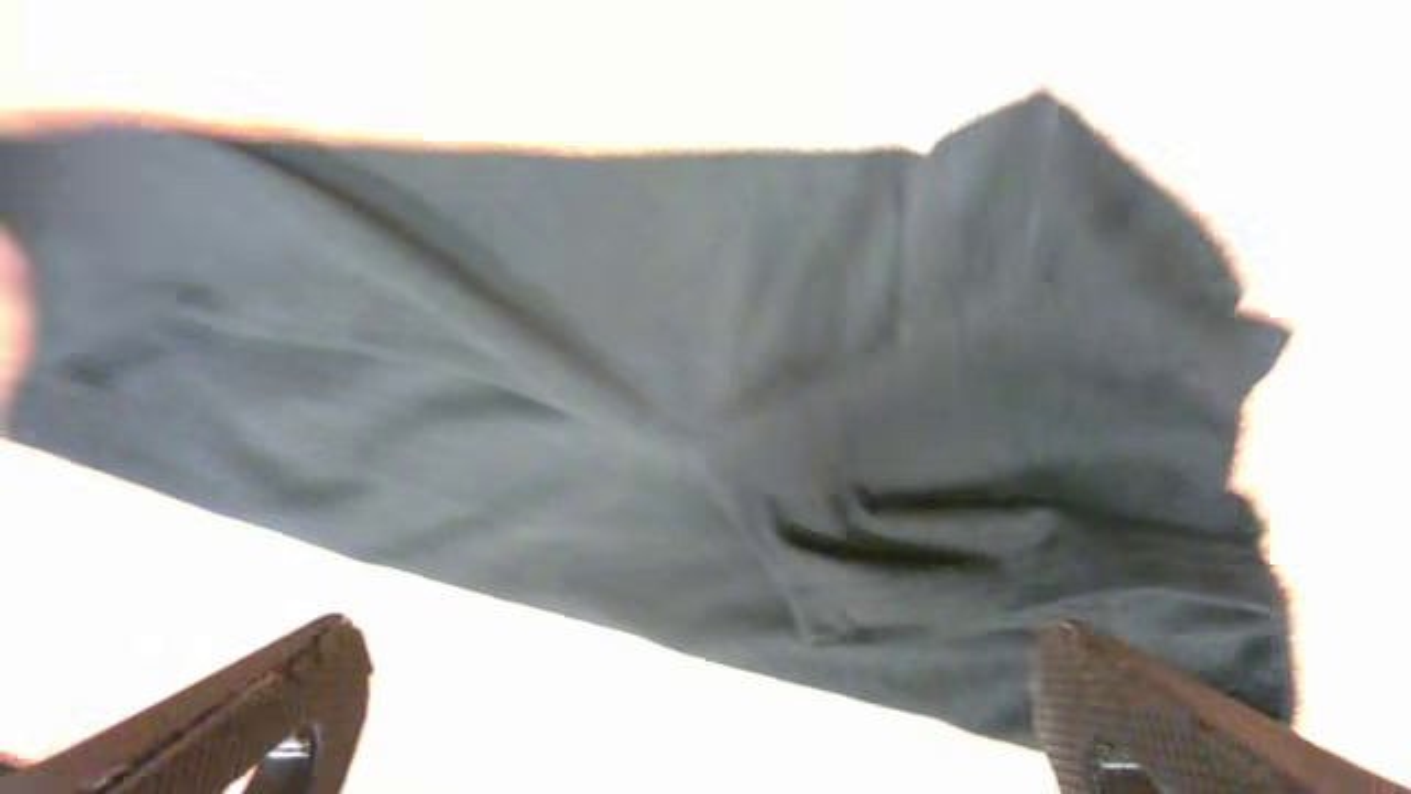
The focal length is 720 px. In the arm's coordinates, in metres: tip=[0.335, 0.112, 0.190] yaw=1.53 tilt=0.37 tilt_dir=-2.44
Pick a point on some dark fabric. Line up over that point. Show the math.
Dark fabric: at (785, 409)
Where the gripper would land: (831, 405)
Error right in the image ≈ -0.018 m
Error up in the image ≈ -0.002 m
Image right, in the arm's axes = (cos(yaw), sin(yaw)) = (cos(1.53), sin(1.53)) = (0.041, 0.999)
Image up, in the arm's axes = (-sin(yaw), cos(yaw)) = (-0.999, 0.041)
Move = error right · image right + error up · image up = -0.018 · (0.041, 0.999) + (-0.002) · (-0.999, 0.041) = (0.001, -0.018) m
Target = tip + move = (0.335, 0.112) + (0.001, -0.018) = (0.336, 0.094) m
Distance to move = √(0.001² + (-0.018)²) = 0.018 m
Lined up before the move (within 0.02 m)? 0.018 < 0.02, so yes
